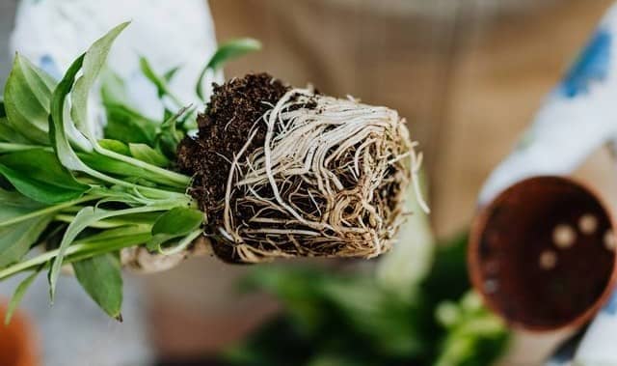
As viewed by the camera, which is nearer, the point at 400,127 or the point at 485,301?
the point at 400,127

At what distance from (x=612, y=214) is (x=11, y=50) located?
0.33 metres

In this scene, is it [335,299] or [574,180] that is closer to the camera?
[574,180]

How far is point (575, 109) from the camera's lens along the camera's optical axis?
44cm

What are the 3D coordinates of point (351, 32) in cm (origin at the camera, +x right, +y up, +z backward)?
(4, 16, -78)

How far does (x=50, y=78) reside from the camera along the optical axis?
289 millimetres

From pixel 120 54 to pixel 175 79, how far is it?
1.2 inches

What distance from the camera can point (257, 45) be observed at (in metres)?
0.37

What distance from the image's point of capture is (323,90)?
83 centimetres

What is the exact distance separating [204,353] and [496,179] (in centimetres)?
50

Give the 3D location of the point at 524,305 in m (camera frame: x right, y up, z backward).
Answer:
(0.13, -0.07, -0.45)

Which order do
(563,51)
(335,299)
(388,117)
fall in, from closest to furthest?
(388,117) < (335,299) < (563,51)

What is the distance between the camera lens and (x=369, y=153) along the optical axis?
11.1 inches

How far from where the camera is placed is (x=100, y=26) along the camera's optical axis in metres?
0.38

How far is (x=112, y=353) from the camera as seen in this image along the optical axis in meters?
0.69

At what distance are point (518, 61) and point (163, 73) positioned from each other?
1.63 ft

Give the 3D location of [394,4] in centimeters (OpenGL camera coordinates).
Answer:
(9, 18, -75)

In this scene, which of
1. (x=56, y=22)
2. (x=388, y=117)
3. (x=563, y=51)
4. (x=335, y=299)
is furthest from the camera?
(x=563, y=51)

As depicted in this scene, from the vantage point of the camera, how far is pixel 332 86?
83 cm

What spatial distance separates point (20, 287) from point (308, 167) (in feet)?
0.42

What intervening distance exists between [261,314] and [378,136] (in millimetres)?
643

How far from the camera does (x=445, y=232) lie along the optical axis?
2.89ft
